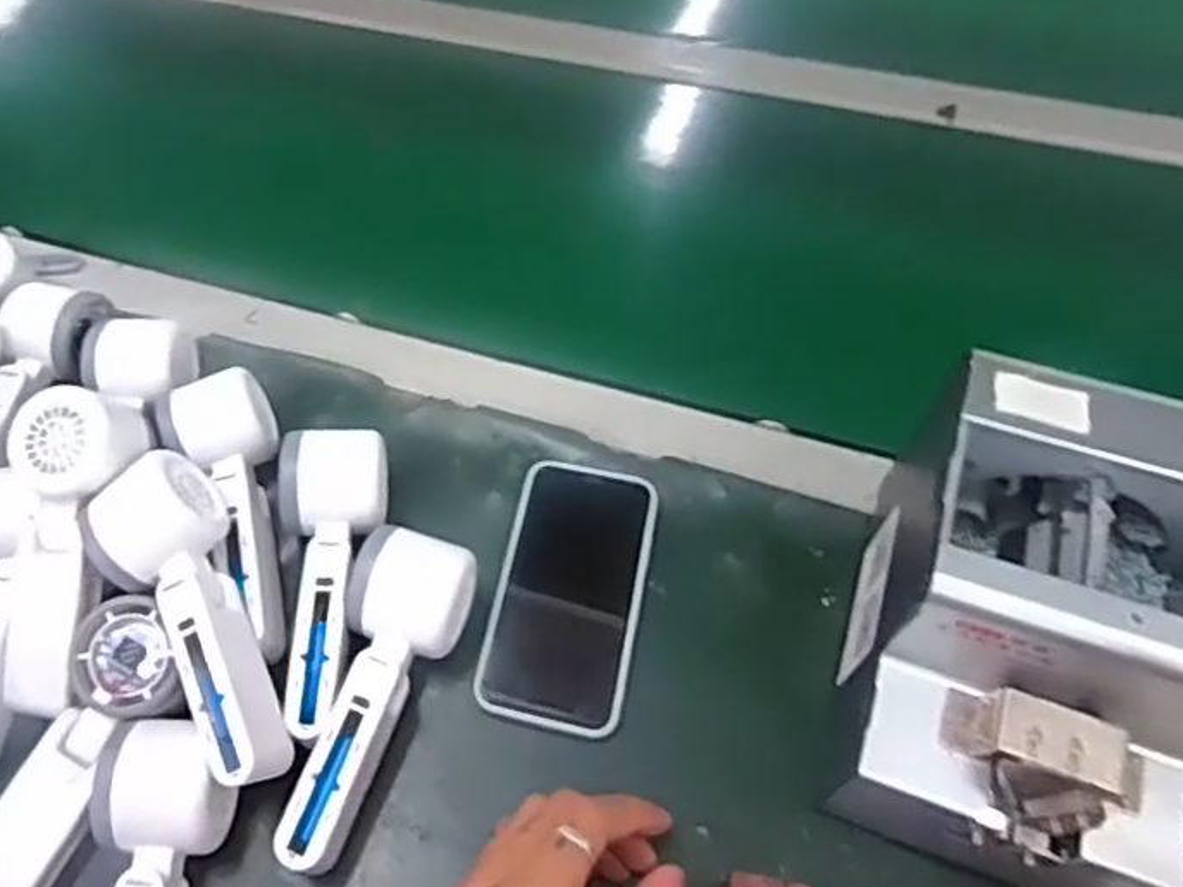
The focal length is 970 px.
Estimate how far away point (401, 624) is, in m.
0.454
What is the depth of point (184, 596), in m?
0.446
